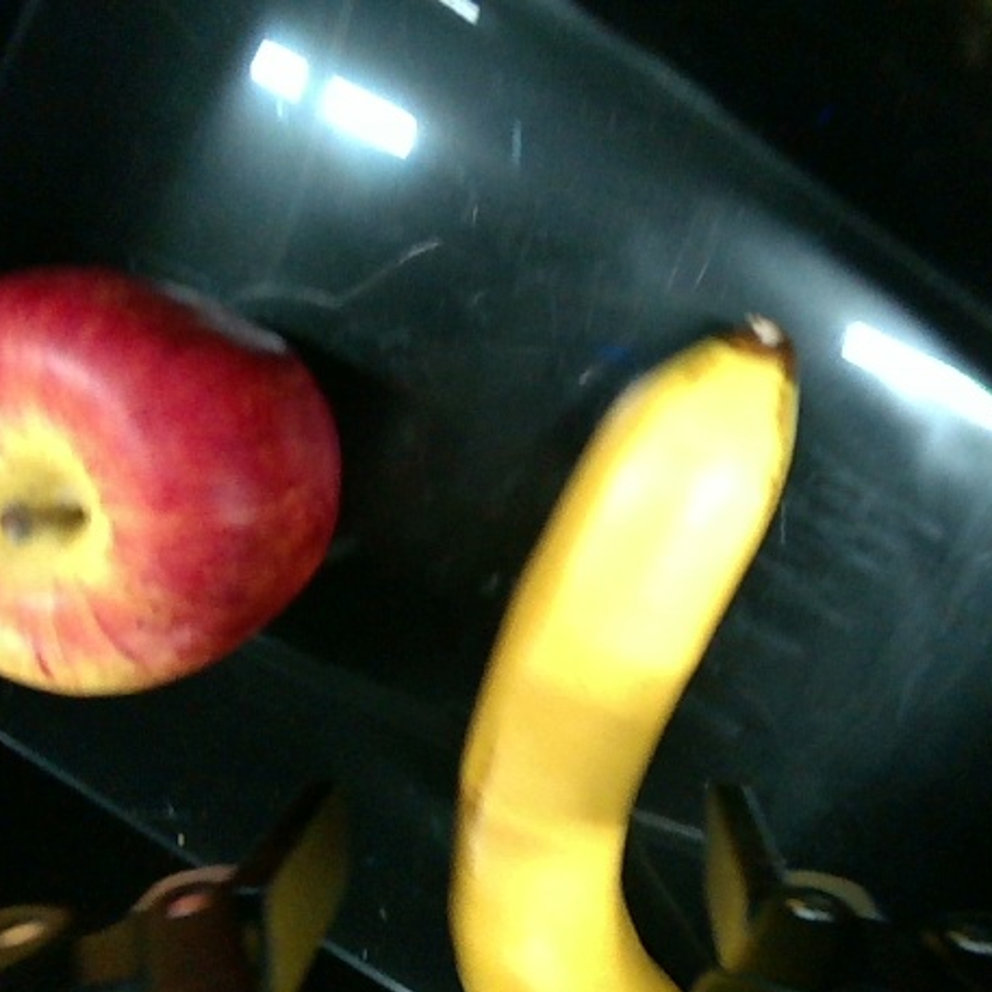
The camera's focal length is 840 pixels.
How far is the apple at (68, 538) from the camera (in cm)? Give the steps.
True span: about 6.6 cm
Endpoints: (1, 676), (184, 304)
Span in the image = sqrt((184 - 1)^2 + (676 - 304)^2) = 415 px
Depth = focal length * true span / span in the image = 840 * 6.6 / 415 = 13.4 cm
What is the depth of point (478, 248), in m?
0.18
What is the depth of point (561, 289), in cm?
17.6
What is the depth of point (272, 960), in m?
0.12
